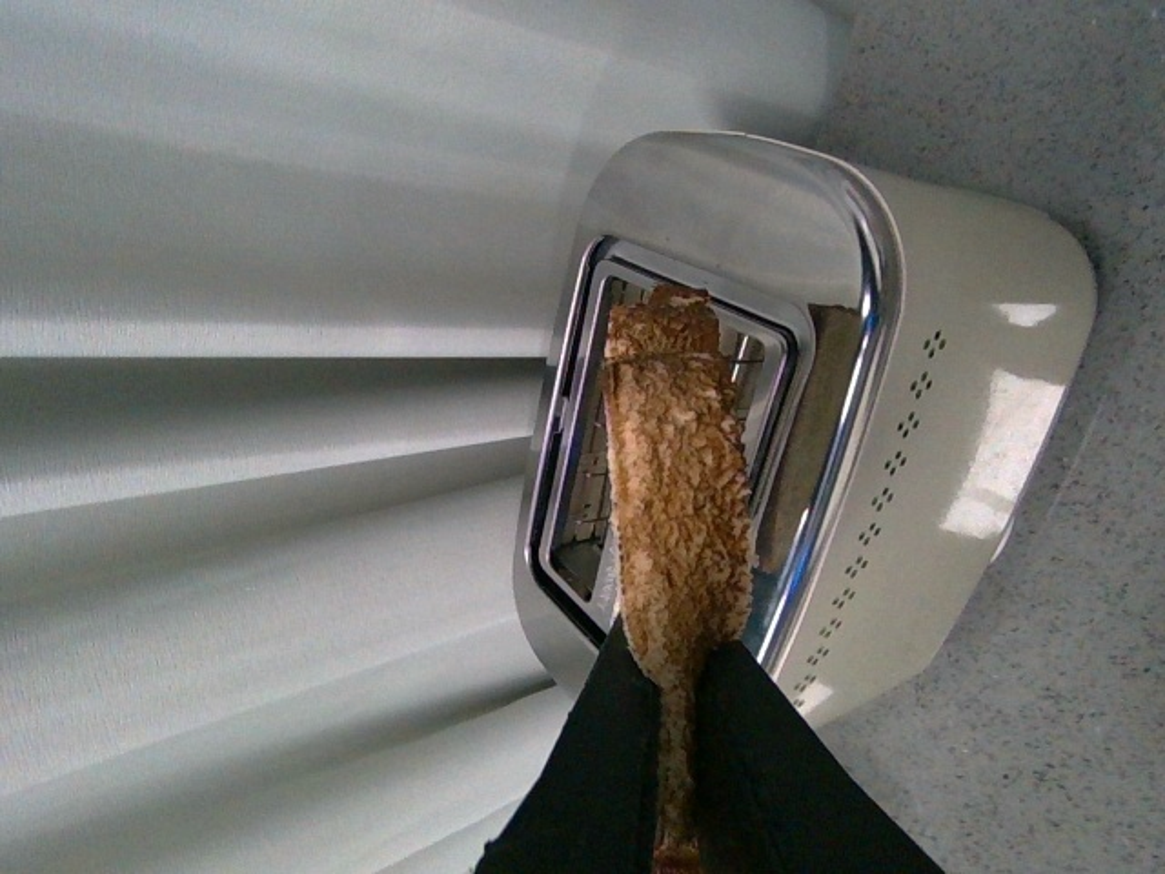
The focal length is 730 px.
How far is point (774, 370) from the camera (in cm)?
22.7
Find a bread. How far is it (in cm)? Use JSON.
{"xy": [674, 428], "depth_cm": 8.4}
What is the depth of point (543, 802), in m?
0.063
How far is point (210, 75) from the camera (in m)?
0.285
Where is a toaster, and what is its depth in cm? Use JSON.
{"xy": [907, 319], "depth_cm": 20.7}
